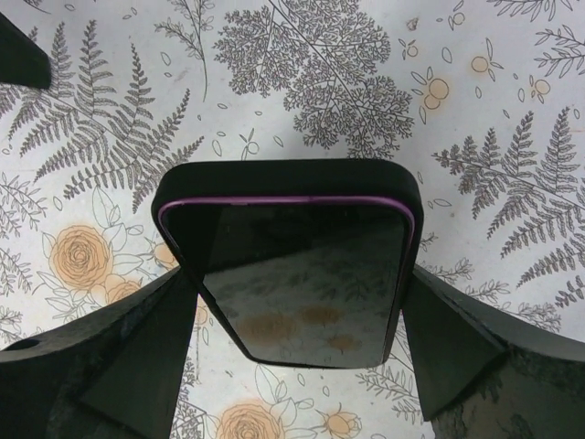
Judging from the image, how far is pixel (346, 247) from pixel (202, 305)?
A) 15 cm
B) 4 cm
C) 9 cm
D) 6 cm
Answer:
A
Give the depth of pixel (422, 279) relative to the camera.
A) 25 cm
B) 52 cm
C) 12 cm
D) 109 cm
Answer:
C
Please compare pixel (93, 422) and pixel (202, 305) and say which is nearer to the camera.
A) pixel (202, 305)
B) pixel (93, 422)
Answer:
B
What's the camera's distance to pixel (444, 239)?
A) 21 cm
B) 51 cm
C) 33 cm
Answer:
A
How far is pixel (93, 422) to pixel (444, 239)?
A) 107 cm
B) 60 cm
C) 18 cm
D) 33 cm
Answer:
C
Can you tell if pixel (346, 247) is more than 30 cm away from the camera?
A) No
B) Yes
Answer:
A
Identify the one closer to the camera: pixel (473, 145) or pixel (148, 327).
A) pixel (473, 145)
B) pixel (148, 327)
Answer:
B
